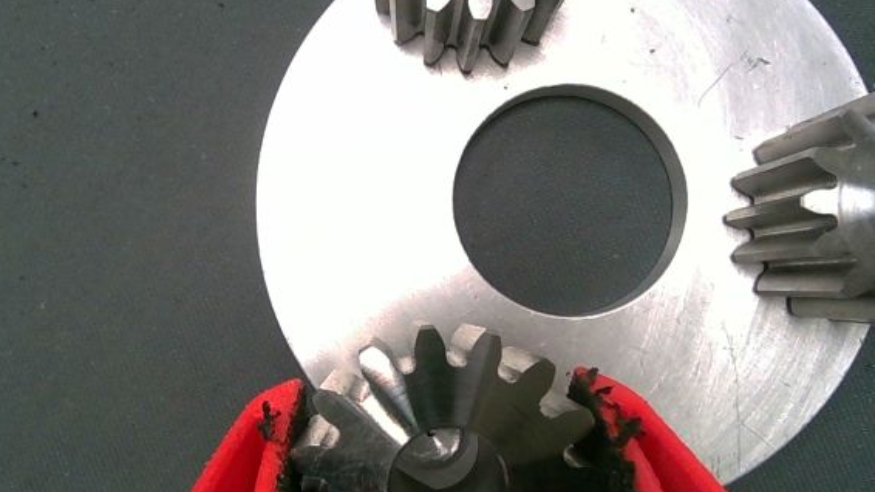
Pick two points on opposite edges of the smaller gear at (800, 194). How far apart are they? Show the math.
Physical size ≈ 4.0 cm
Edge pixels: (800, 124), (800, 314)
Size in the image = 314 - 124 = 190 px
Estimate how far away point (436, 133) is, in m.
0.13
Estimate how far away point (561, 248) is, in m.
0.14
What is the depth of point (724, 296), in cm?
12.9
